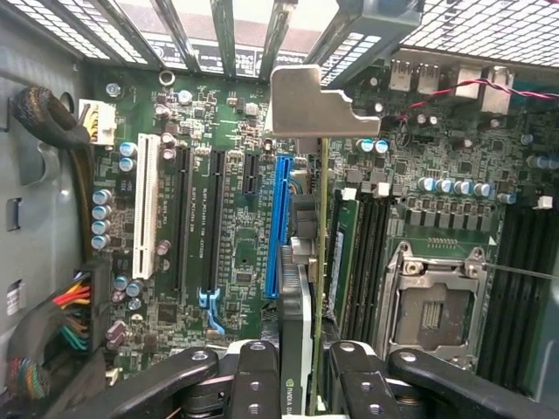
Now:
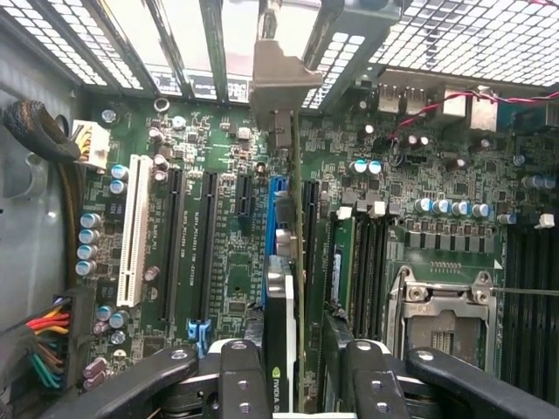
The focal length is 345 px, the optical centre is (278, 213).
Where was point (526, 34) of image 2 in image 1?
[551, 24]
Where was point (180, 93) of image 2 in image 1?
[185, 66]
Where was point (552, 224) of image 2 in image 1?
[550, 206]
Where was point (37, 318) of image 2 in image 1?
[61, 294]
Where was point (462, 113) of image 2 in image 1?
[474, 96]
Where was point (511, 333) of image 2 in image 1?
[497, 303]
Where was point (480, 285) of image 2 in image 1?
[473, 260]
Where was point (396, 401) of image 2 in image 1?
[387, 402]
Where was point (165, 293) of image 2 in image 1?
[177, 265]
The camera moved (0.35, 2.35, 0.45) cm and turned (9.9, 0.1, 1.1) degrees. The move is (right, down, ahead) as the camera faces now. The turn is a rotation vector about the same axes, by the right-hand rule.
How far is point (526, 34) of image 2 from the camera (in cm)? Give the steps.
Same point in image 1: (551, 24)
Lens distortion: small
Without the rotation = (551, 24) rotated by (-9.9, -0.1, -1.1) degrees = (527, 91)
Disparity in y = 91 - 34 = 57 px
Pixels from centre = 91 - 213 = -122 px
Depth = (focal length * move down - pixels from centre * move ahead) / disparity = (345 * 2.35 - (-122) * 0.45) / 57 = (810.75 - (-54.9)) / 57 = 865.65 / 57 = 15.2 cm
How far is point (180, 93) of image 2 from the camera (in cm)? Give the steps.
Same point in image 1: (185, 66)
Lens distortion: small
Without the rotation = (185, 66) rotated by (-9.9, -0.1, -1.1) degrees = (187, 134)
Disparity in y = 134 - 93 = 41 px
Pixels from centre = 134 - 213 = -79 px
Depth = (focal length * move down - pixels from centre * move ahead) / disparity = (345 * 2.35 - (-79) * 0.45) / 41 = (810.75 - (-35.55)) / 41 = 846.3 / 41 = 20.6 cm
